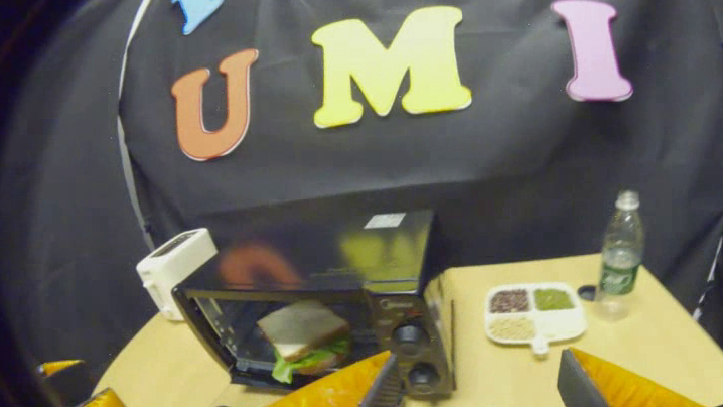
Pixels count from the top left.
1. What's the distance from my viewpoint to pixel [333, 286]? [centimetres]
About 33 centimetres from the camera.
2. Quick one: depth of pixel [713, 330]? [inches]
18 inches.
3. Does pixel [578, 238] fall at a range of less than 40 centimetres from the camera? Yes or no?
no
